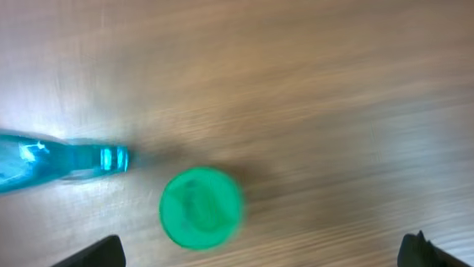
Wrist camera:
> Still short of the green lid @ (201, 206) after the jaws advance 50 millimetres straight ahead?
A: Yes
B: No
A
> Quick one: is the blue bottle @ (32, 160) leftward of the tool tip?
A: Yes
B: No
A
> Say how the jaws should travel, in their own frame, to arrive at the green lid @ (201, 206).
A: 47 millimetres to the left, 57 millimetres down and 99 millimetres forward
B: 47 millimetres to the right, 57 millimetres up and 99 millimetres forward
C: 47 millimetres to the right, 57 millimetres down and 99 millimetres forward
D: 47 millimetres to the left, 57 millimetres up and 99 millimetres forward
A
